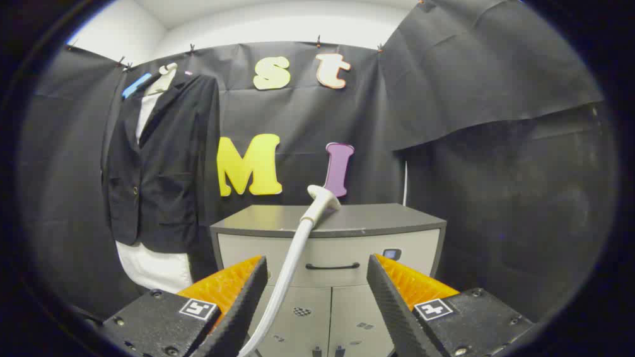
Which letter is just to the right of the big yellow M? A purple I
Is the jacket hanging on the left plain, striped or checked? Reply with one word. Plain
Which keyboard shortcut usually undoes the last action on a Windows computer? Ctrl+Z
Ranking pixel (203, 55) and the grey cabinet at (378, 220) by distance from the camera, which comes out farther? Checking pixel (203, 55) against the grey cabinet at (378, 220), the farther from the camera turns out to be pixel (203, 55).
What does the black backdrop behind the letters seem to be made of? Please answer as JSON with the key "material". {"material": "fabric"}
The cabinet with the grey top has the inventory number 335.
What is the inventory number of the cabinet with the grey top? The cabinet's inventory number is 335.
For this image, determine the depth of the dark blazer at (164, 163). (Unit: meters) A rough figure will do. Measured from the camera, the dark blazer at (164, 163) is 0.43 m away.
